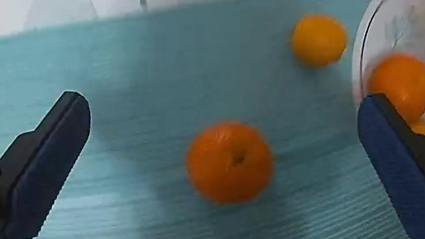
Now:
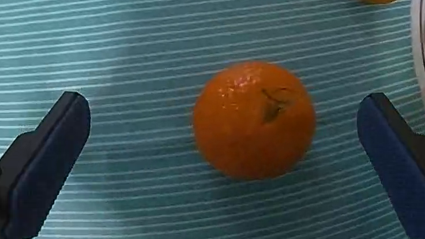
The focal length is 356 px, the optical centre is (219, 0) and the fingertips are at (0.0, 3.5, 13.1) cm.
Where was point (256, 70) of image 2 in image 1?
[227, 130]
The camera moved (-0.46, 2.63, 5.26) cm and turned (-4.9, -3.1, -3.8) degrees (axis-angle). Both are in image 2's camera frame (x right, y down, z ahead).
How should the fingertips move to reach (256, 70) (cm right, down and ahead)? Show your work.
Match in image 1: (227, 130)
Lens distortion: too large to triangulate
Depth by eye: about 12.4 cm
Right of the camera = (x - centre x) * depth / focal length = (256 - 219) * 12.4 / 356 = 1.3 cm
Down from the camera = (y - centre y) * depth / focal length = (70 - 0) * 12.4 / 356 = 2.4 cm
Offset = (right, down, depth) - fingertips = (1.3, 2.4, 12.4) - (0.0, 3.5, 13.1) = (1.3, -1.1, -0.7) cm
Between the fingers? maybe
